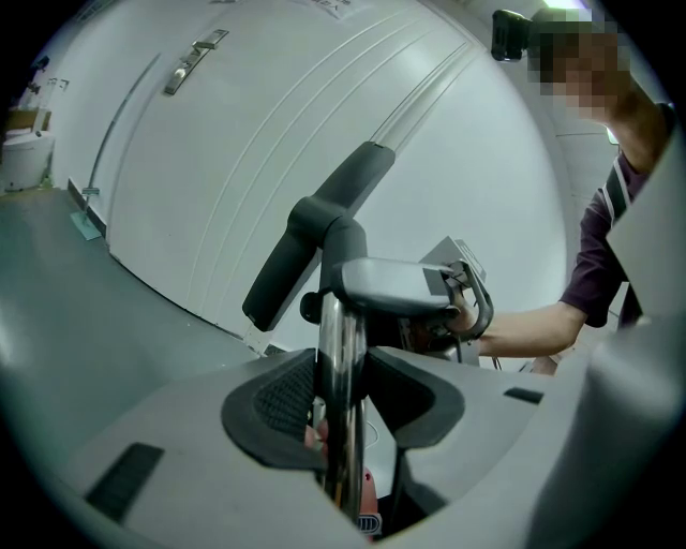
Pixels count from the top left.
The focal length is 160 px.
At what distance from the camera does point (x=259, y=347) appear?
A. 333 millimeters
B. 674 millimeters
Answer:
B
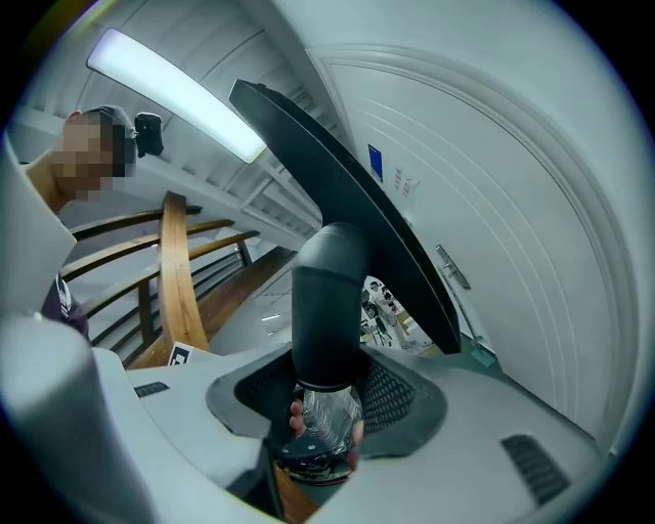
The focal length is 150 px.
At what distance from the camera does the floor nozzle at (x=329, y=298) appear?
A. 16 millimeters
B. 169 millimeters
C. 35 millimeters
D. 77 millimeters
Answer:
D
